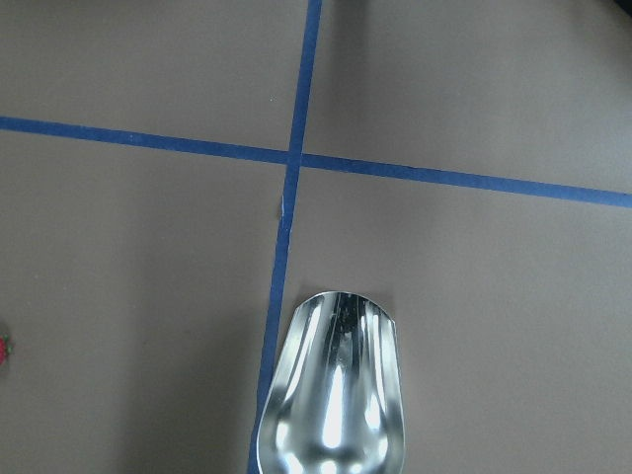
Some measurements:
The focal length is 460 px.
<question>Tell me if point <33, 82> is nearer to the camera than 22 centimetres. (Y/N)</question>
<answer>N.</answer>
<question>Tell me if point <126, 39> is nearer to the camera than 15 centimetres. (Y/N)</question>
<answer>N.</answer>
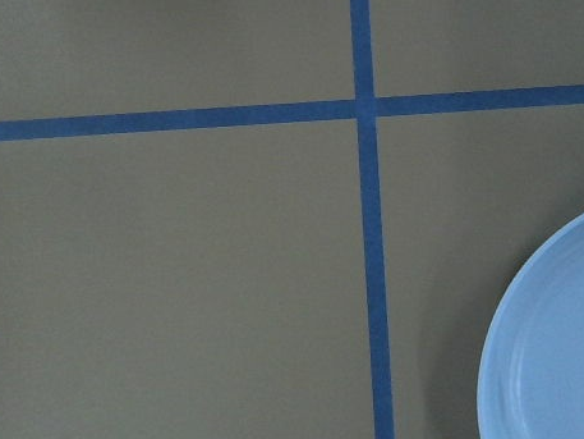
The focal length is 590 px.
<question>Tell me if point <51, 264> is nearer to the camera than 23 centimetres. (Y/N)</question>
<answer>N.</answer>
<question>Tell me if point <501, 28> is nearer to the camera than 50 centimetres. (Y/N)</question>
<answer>Y.</answer>
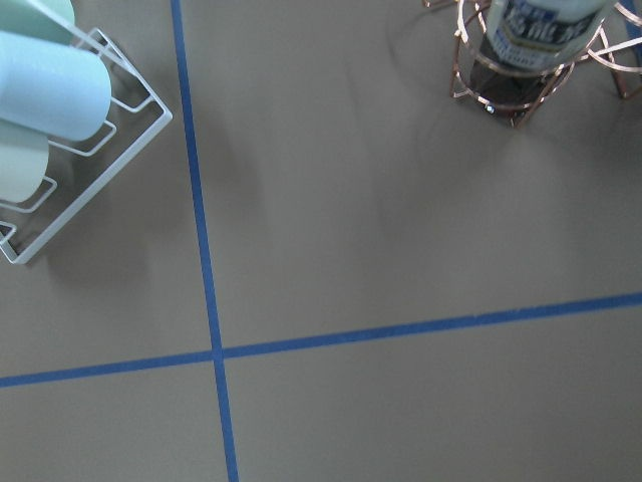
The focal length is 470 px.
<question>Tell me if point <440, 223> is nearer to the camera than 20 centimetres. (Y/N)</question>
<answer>N.</answer>
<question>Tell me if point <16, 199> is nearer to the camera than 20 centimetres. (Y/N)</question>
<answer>N.</answer>
